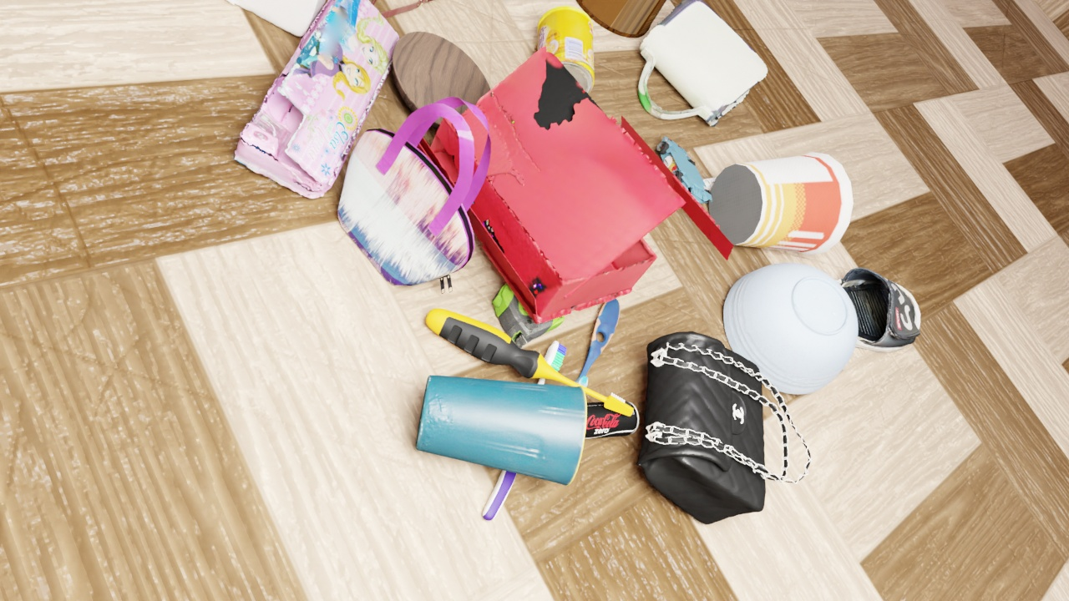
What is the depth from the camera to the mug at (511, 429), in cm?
59.5
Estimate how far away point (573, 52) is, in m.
0.862
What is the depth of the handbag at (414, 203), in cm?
62.3
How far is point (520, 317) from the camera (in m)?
0.686
